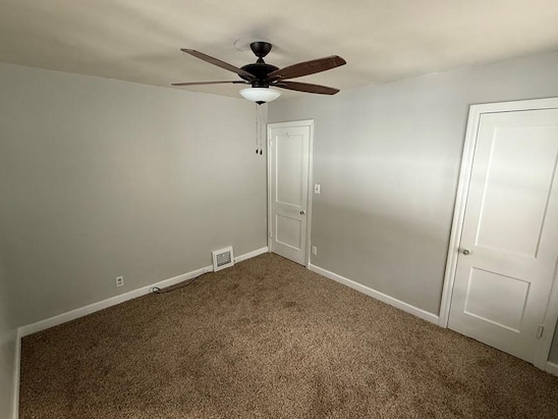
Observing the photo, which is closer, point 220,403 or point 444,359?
point 220,403

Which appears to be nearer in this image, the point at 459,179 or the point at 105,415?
the point at 105,415

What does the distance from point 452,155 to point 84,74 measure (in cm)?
334

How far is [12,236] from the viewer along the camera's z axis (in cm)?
225

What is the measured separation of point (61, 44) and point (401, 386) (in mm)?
3256

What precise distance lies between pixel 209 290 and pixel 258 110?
2.44 metres

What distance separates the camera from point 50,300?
253 centimetres

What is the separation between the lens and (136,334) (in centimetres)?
245

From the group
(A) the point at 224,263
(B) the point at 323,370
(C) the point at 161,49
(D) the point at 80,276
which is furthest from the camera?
(A) the point at 224,263

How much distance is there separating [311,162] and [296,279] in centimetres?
152

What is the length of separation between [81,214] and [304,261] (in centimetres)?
265

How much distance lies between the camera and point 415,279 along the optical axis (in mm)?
2681

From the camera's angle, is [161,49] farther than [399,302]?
No

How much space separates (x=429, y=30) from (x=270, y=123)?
2517 mm

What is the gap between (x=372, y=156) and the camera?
2.78 meters

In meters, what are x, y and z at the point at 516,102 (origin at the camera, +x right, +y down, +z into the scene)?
(1.74, -0.78, 1.89)

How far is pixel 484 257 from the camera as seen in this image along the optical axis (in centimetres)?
223

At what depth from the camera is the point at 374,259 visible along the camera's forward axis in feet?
9.77

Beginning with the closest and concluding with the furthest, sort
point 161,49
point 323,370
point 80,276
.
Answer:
point 161,49, point 323,370, point 80,276

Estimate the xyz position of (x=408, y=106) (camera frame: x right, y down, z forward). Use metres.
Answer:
(1.23, -0.97, 2.45)

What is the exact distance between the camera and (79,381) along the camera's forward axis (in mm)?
1975

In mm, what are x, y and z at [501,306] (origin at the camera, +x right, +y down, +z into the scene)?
(1853, 799, 2211)

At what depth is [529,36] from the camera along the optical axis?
148 centimetres
